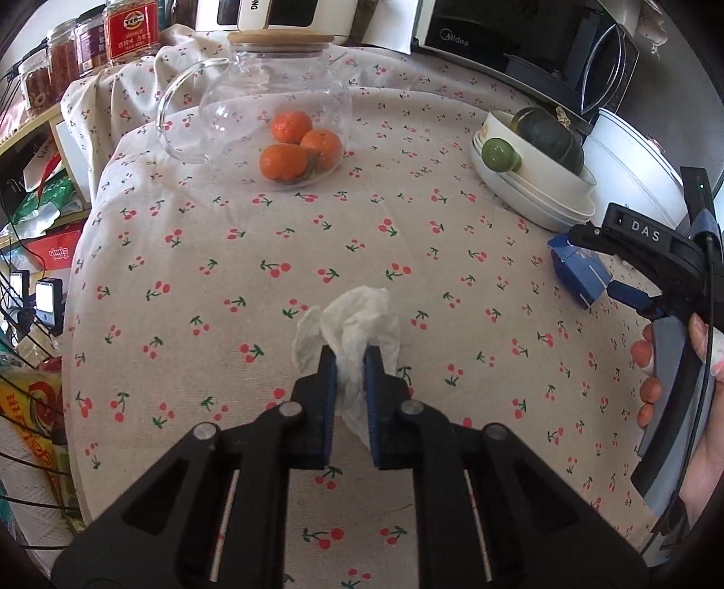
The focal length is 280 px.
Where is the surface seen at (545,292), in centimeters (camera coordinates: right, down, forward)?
(17.1, 0.6, 19.9)

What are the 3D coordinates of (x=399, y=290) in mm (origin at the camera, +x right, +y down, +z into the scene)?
(31, 3, 173)

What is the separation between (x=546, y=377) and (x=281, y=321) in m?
0.181

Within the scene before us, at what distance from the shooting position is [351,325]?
0.414 ft

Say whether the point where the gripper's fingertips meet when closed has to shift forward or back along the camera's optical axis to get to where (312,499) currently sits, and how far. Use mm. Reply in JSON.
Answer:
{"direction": "back", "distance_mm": 32}

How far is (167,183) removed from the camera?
194 mm

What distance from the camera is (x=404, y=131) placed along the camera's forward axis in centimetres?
31.6

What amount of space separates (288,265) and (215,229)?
6.3cm

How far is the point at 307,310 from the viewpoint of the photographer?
0.154 m

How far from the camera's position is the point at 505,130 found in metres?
0.210

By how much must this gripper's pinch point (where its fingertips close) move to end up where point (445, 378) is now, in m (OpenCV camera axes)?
(0.053, 0.017, 0.012)

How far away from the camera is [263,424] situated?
2.70 inches

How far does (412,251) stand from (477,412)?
0.385ft

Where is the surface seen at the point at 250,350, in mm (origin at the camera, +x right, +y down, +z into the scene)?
(-51, 34, 135)

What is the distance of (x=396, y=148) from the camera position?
28.5 centimetres

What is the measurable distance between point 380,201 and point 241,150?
0.125m

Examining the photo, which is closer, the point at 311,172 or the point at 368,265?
the point at 368,265

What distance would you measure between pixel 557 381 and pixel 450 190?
0.199 meters

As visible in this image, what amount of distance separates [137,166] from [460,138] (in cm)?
41.2

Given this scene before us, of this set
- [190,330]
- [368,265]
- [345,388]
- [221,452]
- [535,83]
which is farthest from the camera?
[535,83]

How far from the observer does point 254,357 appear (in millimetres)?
133

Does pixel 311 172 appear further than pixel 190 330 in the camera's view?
Yes

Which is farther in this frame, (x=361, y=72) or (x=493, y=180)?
(x=361, y=72)

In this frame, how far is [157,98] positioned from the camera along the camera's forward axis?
220mm

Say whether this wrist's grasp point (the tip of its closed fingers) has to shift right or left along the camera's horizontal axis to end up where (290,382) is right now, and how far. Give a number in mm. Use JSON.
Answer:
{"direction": "left", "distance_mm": 29}

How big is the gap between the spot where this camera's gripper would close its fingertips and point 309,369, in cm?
2.2

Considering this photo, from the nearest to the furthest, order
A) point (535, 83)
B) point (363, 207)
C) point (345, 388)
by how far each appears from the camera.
point (345, 388) → point (363, 207) → point (535, 83)
